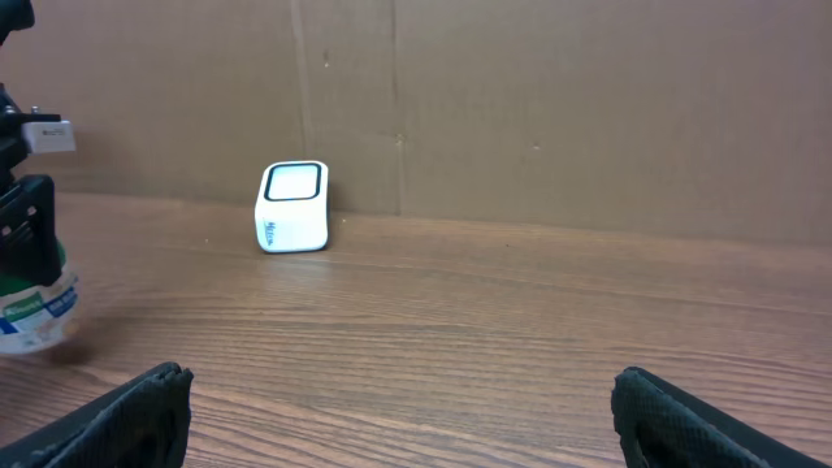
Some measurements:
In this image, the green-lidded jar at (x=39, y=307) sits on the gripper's left.
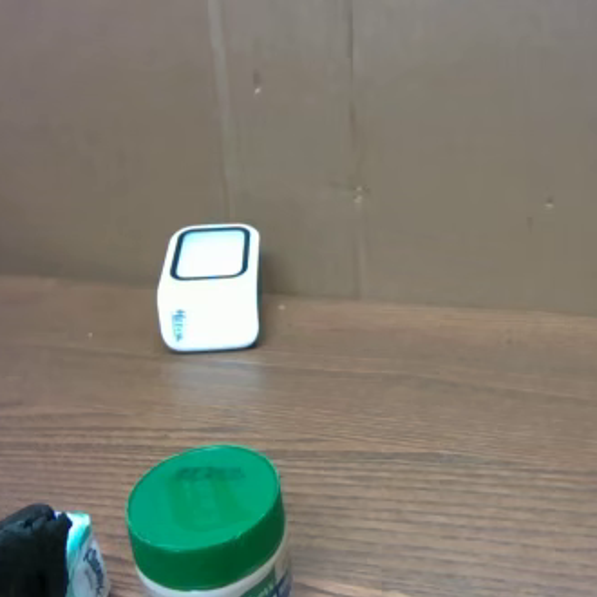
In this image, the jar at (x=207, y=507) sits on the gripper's left.
